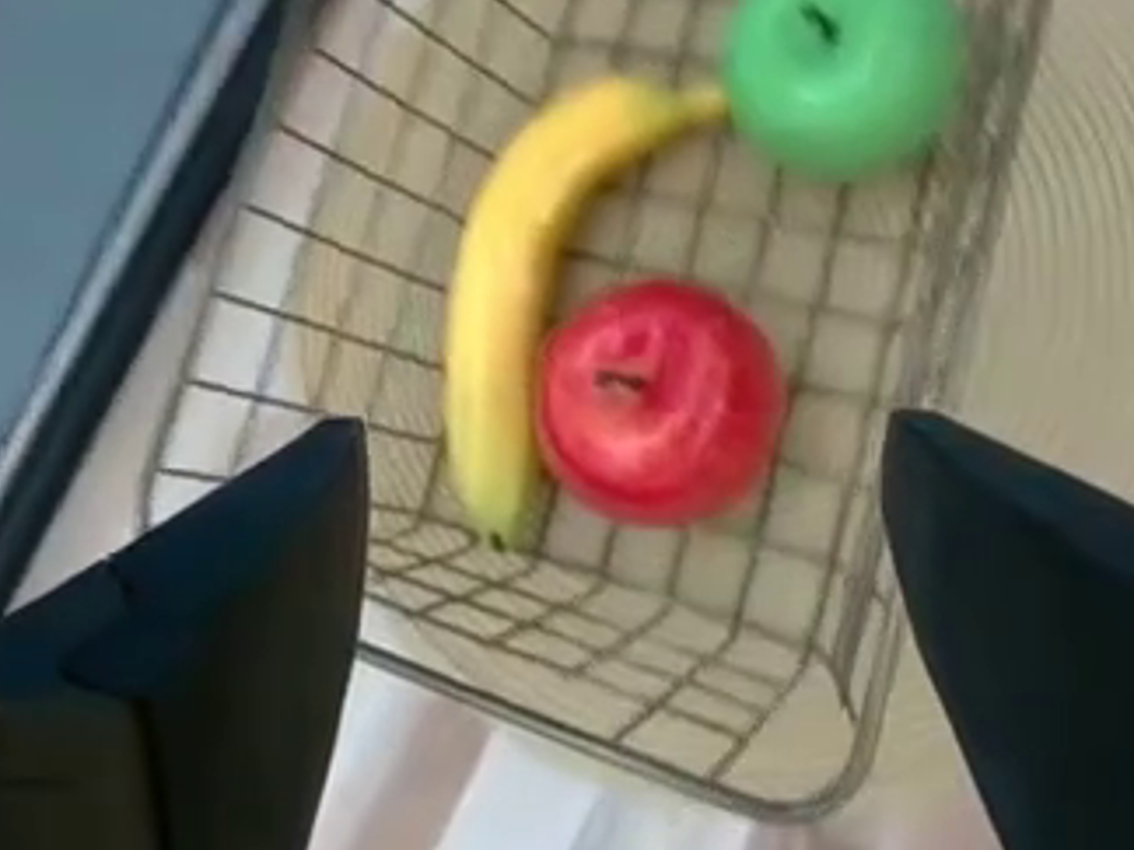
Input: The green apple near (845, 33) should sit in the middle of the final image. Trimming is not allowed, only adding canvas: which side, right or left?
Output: right
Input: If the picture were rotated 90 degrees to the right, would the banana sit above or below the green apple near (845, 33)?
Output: above
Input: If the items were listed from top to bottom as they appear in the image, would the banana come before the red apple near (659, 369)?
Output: yes
